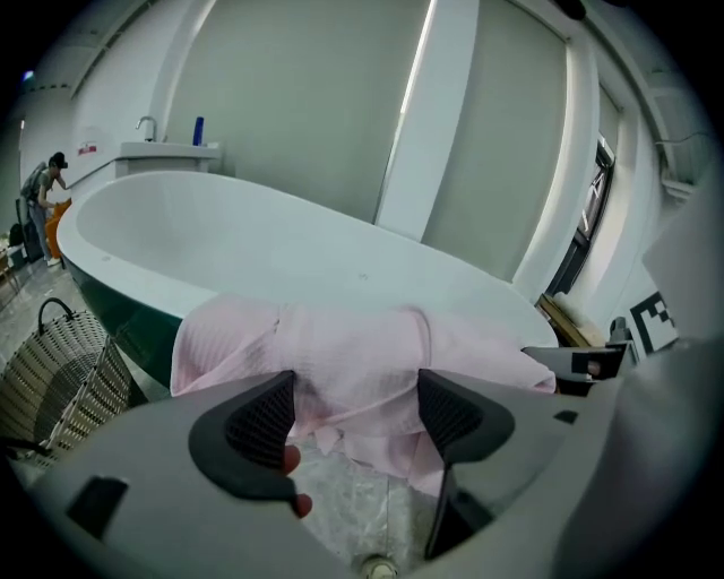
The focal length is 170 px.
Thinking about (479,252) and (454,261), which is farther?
(479,252)

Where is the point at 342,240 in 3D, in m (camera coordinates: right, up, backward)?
(-0.074, 0.201, -0.678)

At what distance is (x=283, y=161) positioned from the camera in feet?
2.309

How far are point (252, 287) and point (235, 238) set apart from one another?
0.216 meters

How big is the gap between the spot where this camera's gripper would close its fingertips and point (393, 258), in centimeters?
64.4

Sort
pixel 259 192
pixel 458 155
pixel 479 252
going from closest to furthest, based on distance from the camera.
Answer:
1. pixel 259 192
2. pixel 458 155
3. pixel 479 252

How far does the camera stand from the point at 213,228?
1.699ft

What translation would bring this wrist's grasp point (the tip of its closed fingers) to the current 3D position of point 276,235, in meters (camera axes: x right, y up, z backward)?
(-0.347, 0.273, -0.528)

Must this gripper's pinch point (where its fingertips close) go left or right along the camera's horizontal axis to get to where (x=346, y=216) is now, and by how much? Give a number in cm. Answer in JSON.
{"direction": "left", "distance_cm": 6.2}

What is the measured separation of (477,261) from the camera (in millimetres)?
916

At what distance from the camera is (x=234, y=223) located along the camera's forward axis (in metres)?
0.561

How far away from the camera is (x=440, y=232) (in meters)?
0.852

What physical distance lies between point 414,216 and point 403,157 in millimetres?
244

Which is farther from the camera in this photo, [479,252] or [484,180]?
[479,252]

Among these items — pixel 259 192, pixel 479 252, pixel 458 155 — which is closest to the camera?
pixel 259 192

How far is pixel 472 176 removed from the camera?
27.20 inches

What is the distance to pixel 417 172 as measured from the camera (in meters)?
0.590

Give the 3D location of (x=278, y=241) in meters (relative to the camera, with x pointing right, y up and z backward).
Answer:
(-0.331, 0.197, -0.646)

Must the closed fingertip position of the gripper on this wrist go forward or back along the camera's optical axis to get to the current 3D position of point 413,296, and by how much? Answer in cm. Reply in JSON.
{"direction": "forward", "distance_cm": 66.3}

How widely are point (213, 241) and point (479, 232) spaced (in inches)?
50.70

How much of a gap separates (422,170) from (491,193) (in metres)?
0.476

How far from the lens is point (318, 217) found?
0.644 metres

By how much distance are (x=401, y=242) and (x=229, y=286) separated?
75.6 centimetres

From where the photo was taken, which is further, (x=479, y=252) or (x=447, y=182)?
(x=479, y=252)

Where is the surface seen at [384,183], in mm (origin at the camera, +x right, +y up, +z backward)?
(111, 499, -727)

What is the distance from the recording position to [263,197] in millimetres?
585

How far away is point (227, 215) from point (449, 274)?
3.193ft
